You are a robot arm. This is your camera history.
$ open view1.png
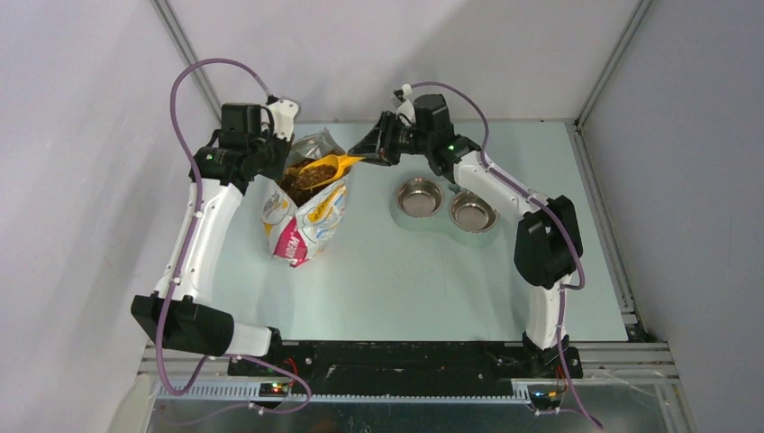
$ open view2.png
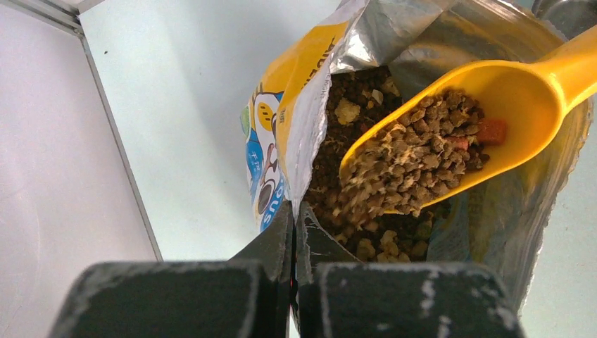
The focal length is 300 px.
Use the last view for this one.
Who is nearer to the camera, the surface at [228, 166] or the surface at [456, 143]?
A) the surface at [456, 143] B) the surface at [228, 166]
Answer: A
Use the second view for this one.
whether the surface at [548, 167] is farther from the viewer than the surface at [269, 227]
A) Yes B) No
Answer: A
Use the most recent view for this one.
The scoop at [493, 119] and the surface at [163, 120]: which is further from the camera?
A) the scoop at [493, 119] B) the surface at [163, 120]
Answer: B
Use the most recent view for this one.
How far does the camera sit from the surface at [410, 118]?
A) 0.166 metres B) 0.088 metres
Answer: A
